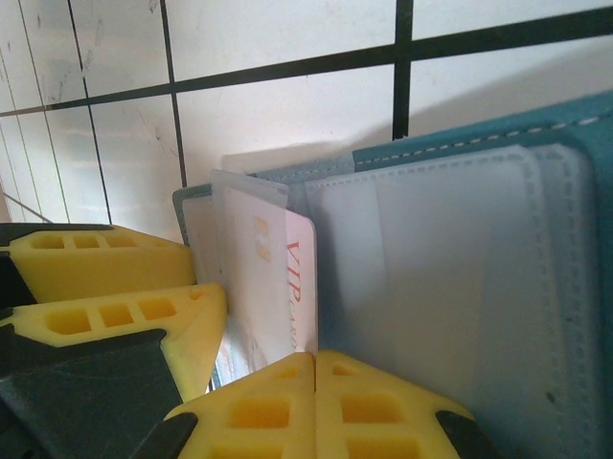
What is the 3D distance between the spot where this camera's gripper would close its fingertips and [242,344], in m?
0.048

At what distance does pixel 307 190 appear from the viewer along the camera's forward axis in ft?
0.327

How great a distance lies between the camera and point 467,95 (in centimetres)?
7.1

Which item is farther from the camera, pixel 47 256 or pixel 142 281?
pixel 142 281

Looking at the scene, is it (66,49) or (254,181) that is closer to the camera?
(254,181)

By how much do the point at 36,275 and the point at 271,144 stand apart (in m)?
0.090

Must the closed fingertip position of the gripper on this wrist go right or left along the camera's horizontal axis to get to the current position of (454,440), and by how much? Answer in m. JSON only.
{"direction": "right", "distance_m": 0.020}

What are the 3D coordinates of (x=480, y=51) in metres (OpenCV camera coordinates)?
(0.032, -0.033, 0.068)

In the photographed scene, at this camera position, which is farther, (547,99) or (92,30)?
(92,30)

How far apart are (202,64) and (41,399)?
0.107 meters

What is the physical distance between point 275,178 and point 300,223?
0.100ft

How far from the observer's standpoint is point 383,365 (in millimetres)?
88

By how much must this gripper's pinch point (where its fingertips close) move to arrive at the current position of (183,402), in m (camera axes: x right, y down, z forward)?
(-0.039, 0.016, 0.019)

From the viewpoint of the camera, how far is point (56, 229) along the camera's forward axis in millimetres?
141

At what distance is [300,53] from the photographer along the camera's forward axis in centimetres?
9.7

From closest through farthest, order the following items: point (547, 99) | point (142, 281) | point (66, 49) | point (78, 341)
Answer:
point (547, 99) < point (78, 341) < point (142, 281) < point (66, 49)

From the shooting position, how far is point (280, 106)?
0.107m

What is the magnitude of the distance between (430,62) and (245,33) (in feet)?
0.198

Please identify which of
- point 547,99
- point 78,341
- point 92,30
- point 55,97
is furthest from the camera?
point 55,97

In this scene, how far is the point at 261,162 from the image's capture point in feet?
0.387

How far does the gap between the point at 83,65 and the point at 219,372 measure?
0.584 feet

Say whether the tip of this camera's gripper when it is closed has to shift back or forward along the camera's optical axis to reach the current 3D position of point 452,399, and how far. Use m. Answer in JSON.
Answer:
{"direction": "back", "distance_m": 0.018}

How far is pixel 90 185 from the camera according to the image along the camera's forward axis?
9.58 inches

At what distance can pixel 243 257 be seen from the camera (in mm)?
120

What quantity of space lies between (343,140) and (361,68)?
0.67 inches

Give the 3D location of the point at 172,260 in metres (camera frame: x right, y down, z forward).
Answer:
(-0.053, 0.011, 0.150)

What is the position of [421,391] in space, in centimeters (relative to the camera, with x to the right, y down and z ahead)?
(2.1, 2.9, 6.9)
